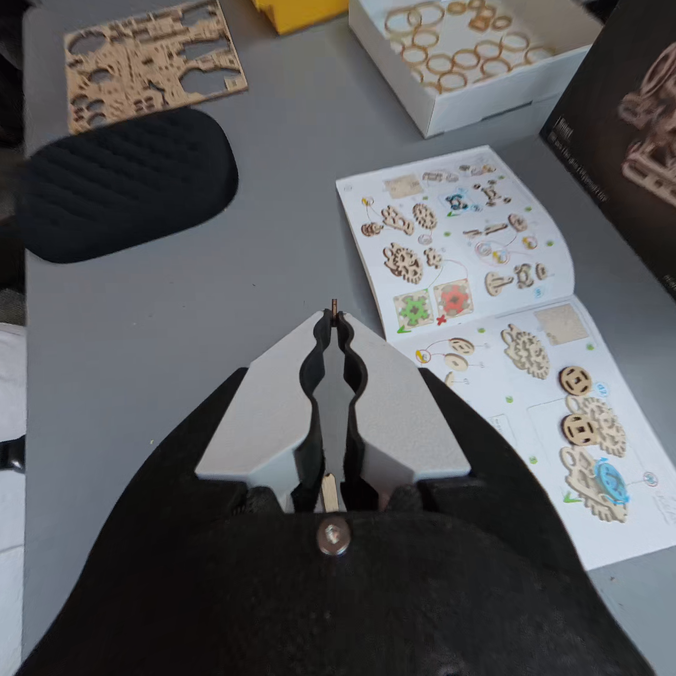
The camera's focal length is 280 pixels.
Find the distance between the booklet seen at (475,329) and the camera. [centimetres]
20.0 centimetres
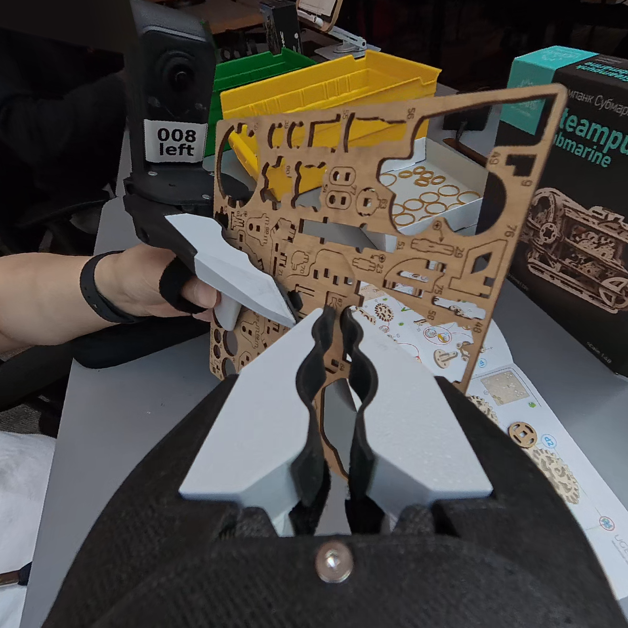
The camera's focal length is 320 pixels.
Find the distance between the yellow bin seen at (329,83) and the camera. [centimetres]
60.7 centimetres
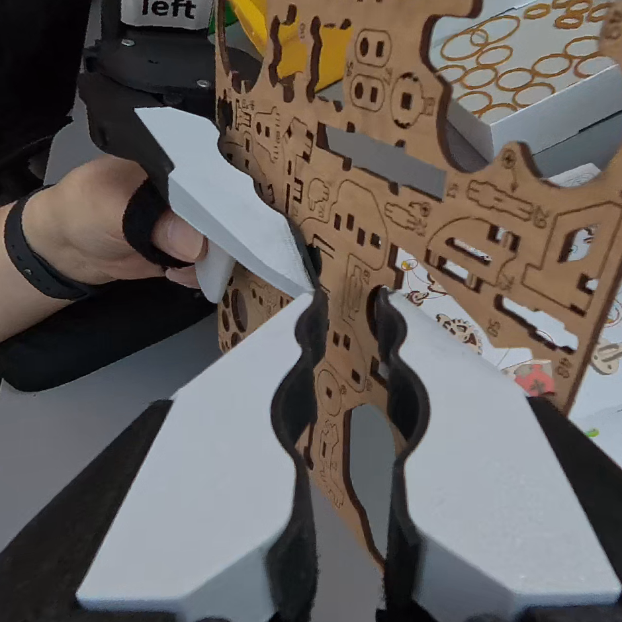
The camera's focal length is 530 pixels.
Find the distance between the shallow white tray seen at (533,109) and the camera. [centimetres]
30.8 centimetres
